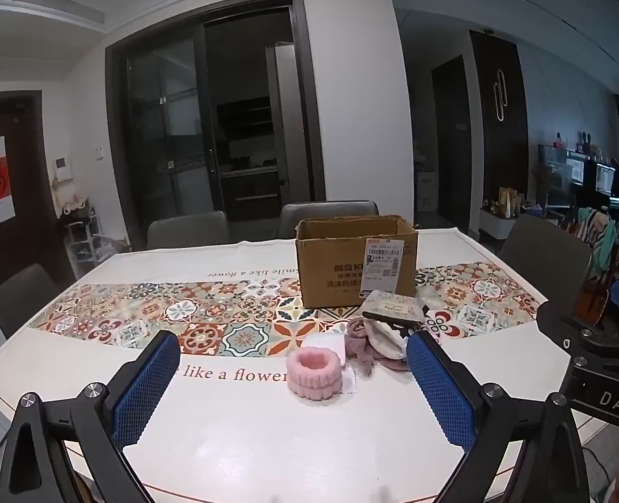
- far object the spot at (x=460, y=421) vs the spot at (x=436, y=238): the spot at (x=436, y=238)
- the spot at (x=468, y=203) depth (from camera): 9.1 ft
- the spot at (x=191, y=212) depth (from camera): 6.3 ft
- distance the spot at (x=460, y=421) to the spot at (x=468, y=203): 10.8 ft
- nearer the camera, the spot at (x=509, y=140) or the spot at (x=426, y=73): the spot at (x=509, y=140)
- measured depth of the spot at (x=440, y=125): 10.3 ft
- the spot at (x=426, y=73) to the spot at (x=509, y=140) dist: 5.6 ft
